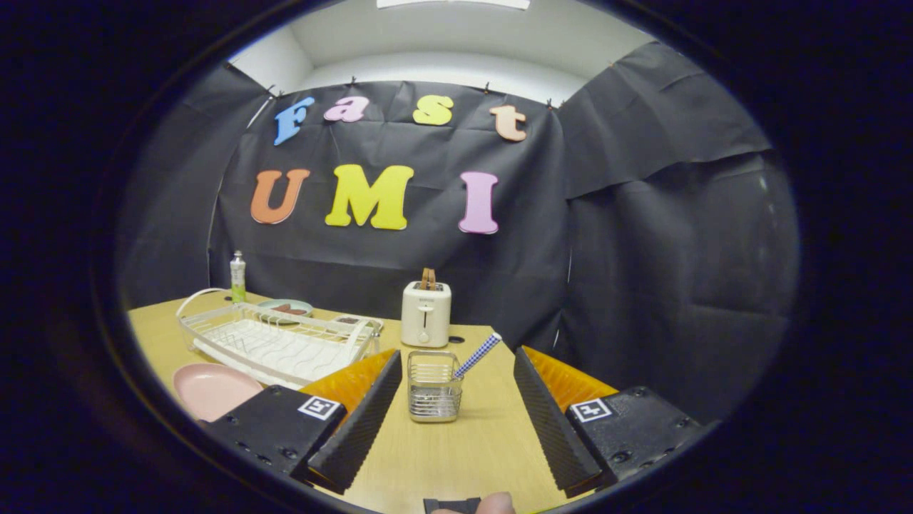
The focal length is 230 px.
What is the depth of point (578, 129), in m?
0.856
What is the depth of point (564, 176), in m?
0.978
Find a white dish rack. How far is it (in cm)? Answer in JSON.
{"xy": [302, 361], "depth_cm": 30.2}
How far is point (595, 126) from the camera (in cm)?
72.9
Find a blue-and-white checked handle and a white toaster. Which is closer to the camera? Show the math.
Blue-and-white checked handle: pixel (493, 340), depth: about 25.1 cm
White toaster: pixel (426, 302), depth: about 53.4 cm
Compare the depths: 25.1 < 53.4
Answer: blue-and-white checked handle
